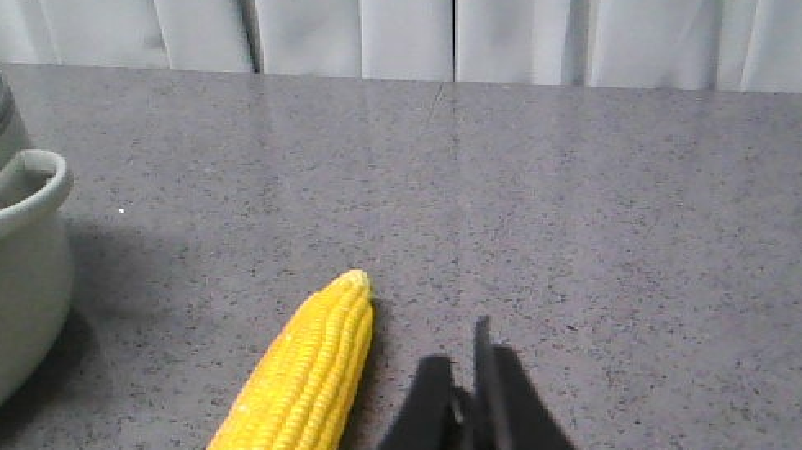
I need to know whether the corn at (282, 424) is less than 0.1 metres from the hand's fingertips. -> no
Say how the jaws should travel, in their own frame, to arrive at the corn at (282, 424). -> 0.076 metres left, 0.137 metres down, 0.182 metres forward
